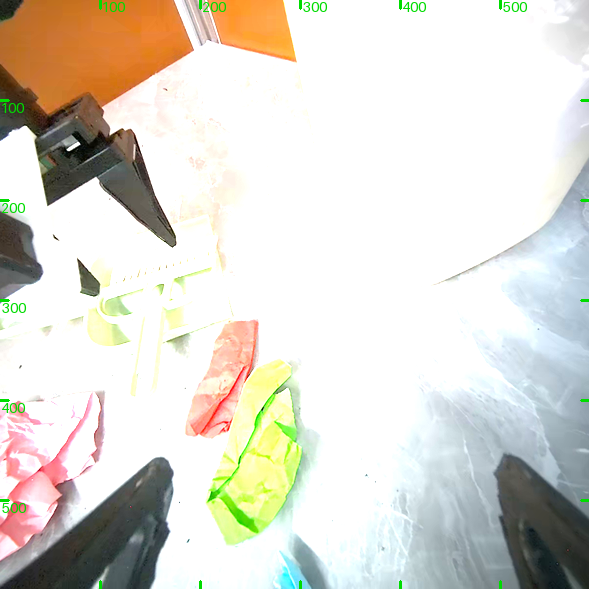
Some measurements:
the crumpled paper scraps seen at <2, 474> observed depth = 217 millimeters.
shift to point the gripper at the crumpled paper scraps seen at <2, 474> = Left by 215 millimeters and down by 115 millimeters.
